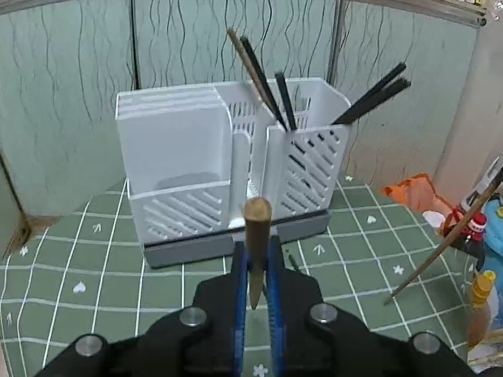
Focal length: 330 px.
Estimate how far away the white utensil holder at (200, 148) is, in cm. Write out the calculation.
True span ≈ 23.9 cm
Edges: (126, 170), (349, 135)
Span in pixels = √((349 - 126)² + (170 - 135)²) = 226 px
Distance from the camera = focal length · true span / span in pixels = 330 · 23.9 / 226 = 34.9 cm
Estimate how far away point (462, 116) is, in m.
0.841
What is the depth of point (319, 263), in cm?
39.3
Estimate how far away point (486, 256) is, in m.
0.737
